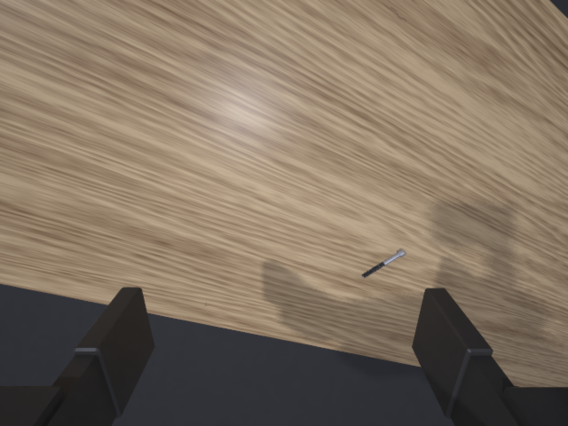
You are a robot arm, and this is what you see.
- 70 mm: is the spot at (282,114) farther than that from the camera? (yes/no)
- Yes.
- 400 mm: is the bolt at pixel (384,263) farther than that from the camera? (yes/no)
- No.
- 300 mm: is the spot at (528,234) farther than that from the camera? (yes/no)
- No.
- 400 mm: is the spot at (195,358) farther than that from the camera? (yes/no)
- No.
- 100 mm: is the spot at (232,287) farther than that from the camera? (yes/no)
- Yes.
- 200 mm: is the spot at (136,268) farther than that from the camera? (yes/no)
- No.
